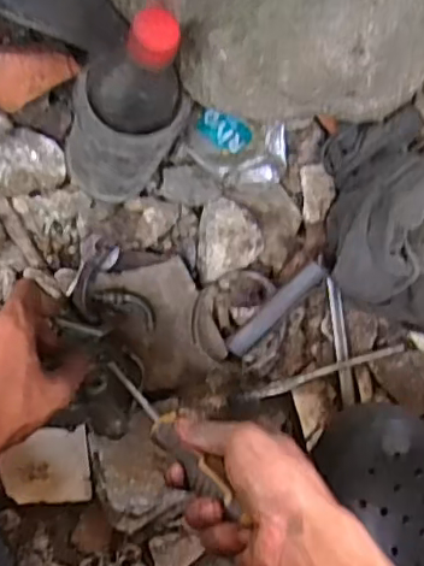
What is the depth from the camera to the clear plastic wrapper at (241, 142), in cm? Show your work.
Opposite edges: (184, 142), (287, 165)
Real span across the line of sight: about 9.0 cm
Apparent span = sqrt((287 - 184)^2 + (165 - 142)^2) = 106 px
Focal length: about 700 px
Depth = focal length * real span / apparent span = 700 * 9.0 / 106 = 59.4 cm
